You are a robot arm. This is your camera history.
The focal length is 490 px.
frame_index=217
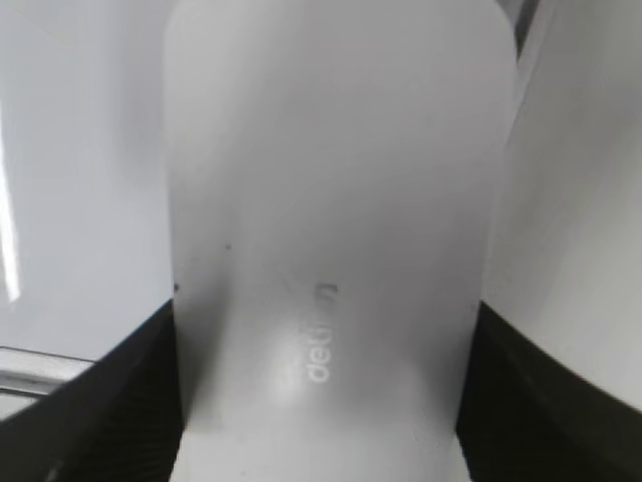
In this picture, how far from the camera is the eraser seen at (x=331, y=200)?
90mm
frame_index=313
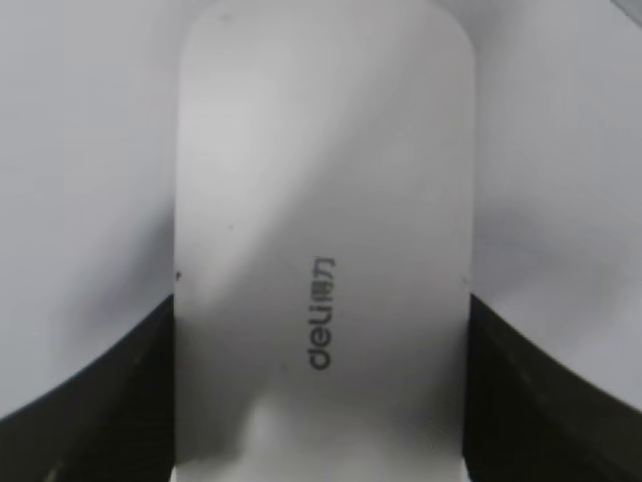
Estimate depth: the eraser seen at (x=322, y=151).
95mm
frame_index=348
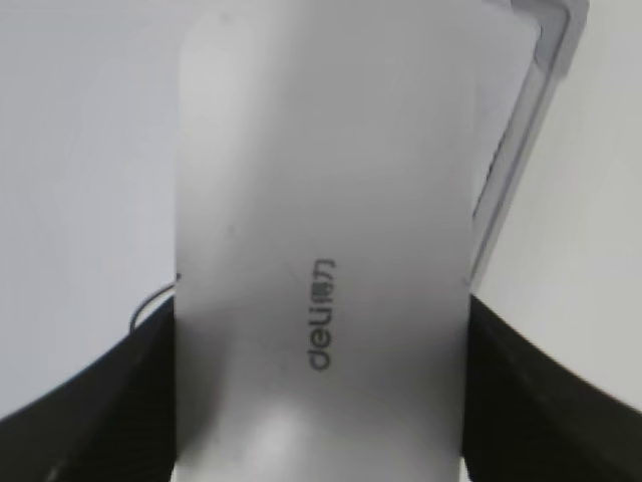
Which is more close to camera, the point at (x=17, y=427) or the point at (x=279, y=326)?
the point at (x=17, y=427)
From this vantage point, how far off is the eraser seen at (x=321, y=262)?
92mm
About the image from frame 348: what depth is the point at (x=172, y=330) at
100mm
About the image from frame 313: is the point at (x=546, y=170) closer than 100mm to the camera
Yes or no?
no
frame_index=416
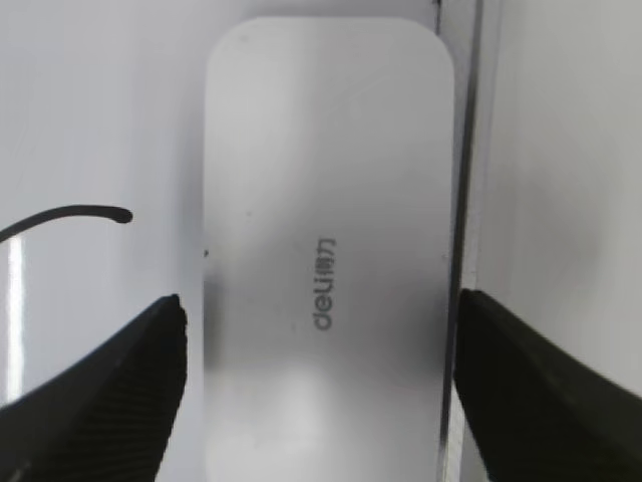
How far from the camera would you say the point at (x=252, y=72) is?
129mm
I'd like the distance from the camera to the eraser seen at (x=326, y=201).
128mm
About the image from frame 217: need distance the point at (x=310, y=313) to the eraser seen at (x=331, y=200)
22mm
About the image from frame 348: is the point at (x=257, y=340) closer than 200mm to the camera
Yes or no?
yes
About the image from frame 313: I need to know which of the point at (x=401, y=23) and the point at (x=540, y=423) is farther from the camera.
the point at (x=401, y=23)
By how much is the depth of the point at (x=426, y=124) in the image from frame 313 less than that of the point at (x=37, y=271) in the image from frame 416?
71mm
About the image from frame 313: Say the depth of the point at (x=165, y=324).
100mm
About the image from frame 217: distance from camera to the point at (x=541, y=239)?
162mm
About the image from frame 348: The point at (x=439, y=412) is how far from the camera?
102mm
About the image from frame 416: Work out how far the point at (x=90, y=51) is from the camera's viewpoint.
161mm
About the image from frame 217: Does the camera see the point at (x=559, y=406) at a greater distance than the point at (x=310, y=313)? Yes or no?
no
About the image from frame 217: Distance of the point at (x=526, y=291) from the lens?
171mm
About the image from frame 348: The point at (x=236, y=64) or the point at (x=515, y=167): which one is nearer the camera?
the point at (x=236, y=64)
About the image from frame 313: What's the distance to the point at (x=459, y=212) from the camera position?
98mm
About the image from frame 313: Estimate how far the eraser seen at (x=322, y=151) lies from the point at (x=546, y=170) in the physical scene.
80mm
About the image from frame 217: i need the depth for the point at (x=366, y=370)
97mm
